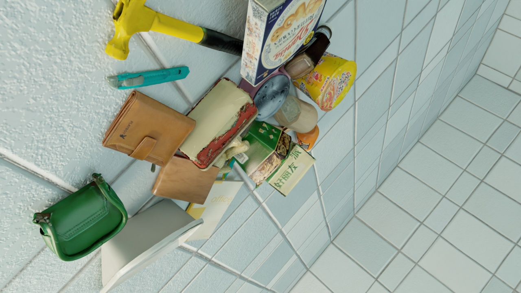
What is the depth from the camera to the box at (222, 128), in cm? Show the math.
Edge pixels: (244, 90), (184, 156)
Real size across the view ≈ 17.0 cm
Size in pixels = √((244 − 184)² + (156 − 90)²) = 89 px
Focal length ≈ 370 px
Depth = focal length × real size ÷ size in pixels = 370 × 17.0 ÷ 89 = 70.7 cm
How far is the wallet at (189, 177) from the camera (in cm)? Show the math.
Edge pixels: (159, 172), (211, 188)
Real size across the view ≈ 11.3 cm
Size in pixels = √((211 − 159)² + (188 − 172)²) = 54 px
Depth = focal length × real size ÷ size in pixels = 370 × 11.3 ÷ 54 = 77.4 cm
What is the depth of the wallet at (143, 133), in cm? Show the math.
Edge pixels: (117, 114), (180, 145)
Real size across the view ≈ 12.1 cm
Size in pixels = √((180 − 117)² + (145 − 114)²) = 70 px
Depth = focal length × real size ÷ size in pixels = 370 × 12.1 ÷ 70 = 64.0 cm
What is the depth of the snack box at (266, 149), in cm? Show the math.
Edge pixels: (281, 128), (249, 177)
Real size across the view ≈ 13.4 cm
Size in pixels = √((281 − 249)² + (177 − 128)²) = 59 px
Depth = focal length × real size ÷ size in pixels = 370 × 13.4 ÷ 59 = 84.0 cm
